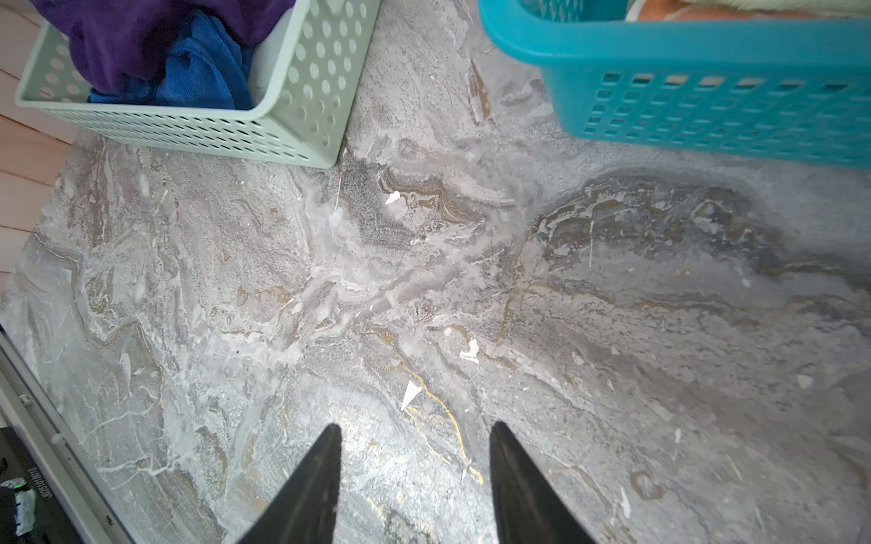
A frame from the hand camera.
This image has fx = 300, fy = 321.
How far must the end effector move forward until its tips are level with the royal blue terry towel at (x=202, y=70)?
Around 24.8 centimetres to go.

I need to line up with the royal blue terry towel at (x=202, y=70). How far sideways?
18.1 centimetres left or so.

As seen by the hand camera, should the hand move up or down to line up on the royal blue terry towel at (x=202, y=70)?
Go up to aim at the royal blue terry towel at (x=202, y=70).

